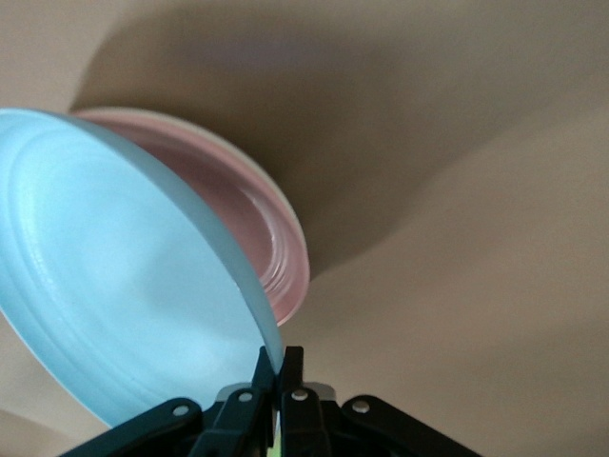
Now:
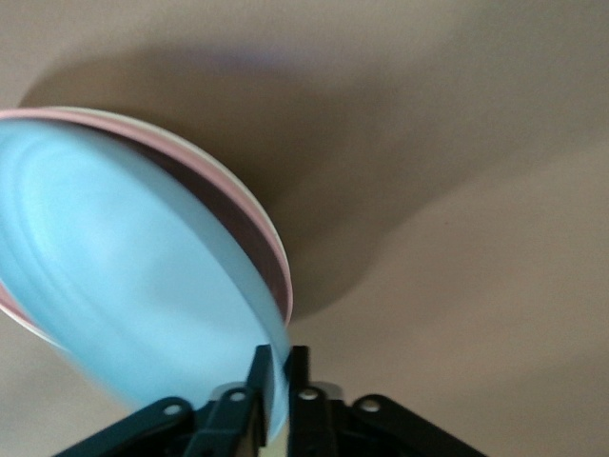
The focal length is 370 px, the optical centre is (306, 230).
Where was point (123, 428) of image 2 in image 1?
on the gripper
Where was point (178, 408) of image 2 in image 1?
on the gripper
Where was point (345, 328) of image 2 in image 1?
[361, 291]
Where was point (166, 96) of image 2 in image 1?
[193, 90]
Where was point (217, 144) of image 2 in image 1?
[240, 130]
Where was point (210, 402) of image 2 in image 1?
on the gripper
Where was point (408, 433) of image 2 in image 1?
on the gripper
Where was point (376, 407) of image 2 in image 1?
on the gripper
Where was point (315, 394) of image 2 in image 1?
on the gripper
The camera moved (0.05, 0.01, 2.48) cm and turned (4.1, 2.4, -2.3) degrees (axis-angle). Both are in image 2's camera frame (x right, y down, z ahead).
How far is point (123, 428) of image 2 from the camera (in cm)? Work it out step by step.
In image 1: it moves with the camera, so can't triangulate
Estimated depth ≈ 10.0 cm
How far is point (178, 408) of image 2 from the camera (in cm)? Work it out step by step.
In image 1: it moves with the camera, so can't triangulate
Estimated depth ≈ 10.9 cm
